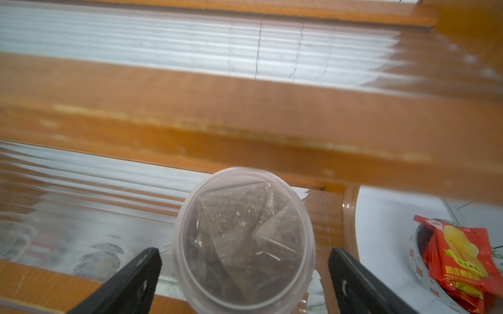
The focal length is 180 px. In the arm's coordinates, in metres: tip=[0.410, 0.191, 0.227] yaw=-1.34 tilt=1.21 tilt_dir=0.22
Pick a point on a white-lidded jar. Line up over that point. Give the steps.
White-lidded jar: at (243, 238)
Where the gripper would land: (246, 257)
Gap right in the picture ≈ -0.002 m
Gap up in the picture ≈ 0.007 m
Picture right, in the arm's axes = (cos(yaw), sin(yaw)) = (cos(-1.34), sin(-1.34)) = (0.229, -0.973)
Picture up, in the arm's axes = (-sin(yaw), cos(yaw)) = (0.973, 0.229)
Move = gap right · picture right + gap up · picture up = -0.002 · (0.229, -0.973) + 0.007 · (0.973, 0.229) = (0.006, 0.004) m
New position = tip + move = (0.410, 0.191) + (0.006, 0.004) = (0.416, 0.195) m
Length of the move = √(0.006² + 0.004²) = 0.007 m
Lined up already (within 0.02 m)? 0.007 < 0.02, so yes
